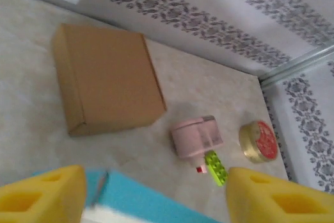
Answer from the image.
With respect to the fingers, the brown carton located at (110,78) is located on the left.
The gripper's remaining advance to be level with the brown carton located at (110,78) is 0.271 metres.
